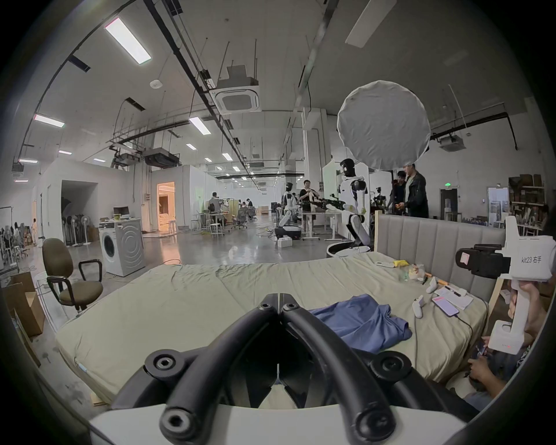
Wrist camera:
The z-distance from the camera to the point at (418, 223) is 0.85 m.
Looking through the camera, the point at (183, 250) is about 3.61 m away.
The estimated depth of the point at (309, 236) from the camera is 4.32 m.
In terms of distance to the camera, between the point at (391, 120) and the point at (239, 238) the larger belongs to the point at (239, 238).
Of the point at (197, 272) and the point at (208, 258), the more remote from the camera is the point at (208, 258).
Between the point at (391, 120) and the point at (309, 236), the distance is 3.57 m.
